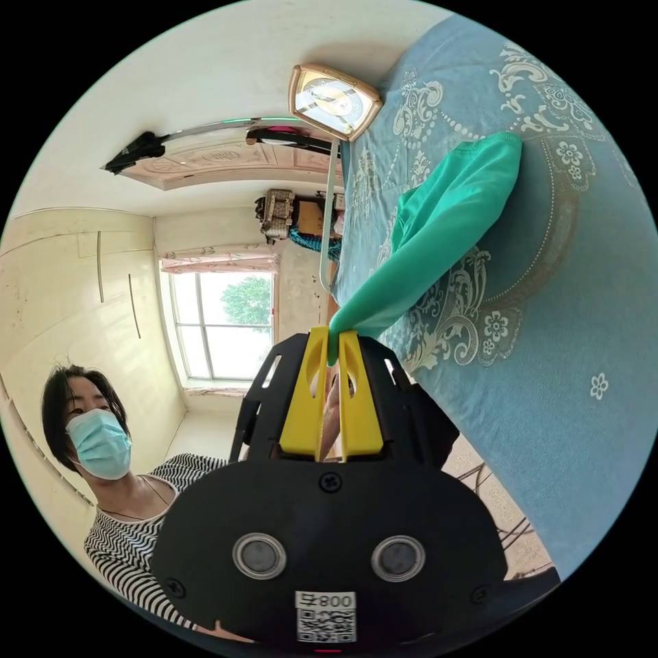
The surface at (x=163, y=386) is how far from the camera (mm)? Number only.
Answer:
3753
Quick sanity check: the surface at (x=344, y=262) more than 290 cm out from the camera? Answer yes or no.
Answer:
No.
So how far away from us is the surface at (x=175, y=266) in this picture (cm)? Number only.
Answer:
338.3
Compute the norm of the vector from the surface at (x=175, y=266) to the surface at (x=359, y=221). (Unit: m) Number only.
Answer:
4.545
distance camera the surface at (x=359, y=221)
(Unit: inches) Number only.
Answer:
37.2
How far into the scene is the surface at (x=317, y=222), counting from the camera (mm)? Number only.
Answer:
2865
